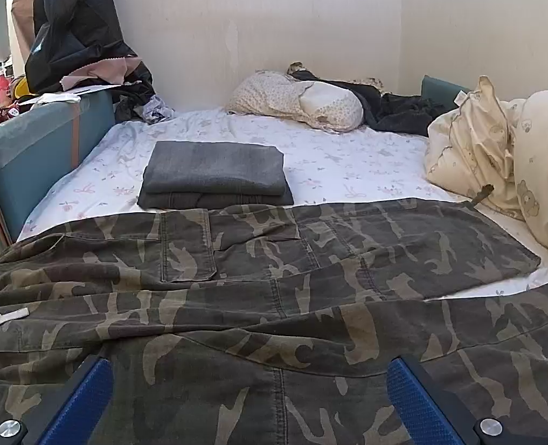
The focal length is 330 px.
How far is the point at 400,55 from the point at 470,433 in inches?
76.69

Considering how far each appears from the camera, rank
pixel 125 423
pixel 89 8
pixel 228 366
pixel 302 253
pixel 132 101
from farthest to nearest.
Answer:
pixel 132 101 → pixel 89 8 → pixel 302 253 → pixel 228 366 → pixel 125 423

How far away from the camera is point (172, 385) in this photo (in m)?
0.268

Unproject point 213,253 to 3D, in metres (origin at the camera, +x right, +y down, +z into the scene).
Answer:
(-0.089, 0.045, 0.484)

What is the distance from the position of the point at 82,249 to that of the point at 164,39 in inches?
51.48

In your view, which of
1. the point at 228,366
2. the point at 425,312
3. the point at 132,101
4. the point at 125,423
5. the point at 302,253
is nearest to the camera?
the point at 125,423

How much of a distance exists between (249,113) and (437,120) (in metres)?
0.749

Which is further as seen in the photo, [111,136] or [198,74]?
[198,74]

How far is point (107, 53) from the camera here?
100.8 centimetres

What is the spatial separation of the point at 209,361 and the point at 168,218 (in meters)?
0.294

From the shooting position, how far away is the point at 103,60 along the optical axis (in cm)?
97.3

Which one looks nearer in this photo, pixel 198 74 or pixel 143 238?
pixel 143 238

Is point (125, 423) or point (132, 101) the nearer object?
point (125, 423)

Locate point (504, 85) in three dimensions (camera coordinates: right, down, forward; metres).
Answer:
(0.880, -0.551, 0.968)

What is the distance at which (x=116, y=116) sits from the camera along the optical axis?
123.3cm

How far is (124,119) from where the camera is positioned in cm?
125.4

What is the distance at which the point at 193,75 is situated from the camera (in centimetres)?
146.7

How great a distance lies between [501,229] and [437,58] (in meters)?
1.169

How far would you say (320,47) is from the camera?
1.528 m

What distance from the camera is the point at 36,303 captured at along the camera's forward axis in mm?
335

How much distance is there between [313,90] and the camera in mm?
1214

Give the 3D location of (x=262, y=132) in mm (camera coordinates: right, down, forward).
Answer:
(-35, -302, 1090)

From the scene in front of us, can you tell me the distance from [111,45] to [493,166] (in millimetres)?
1275
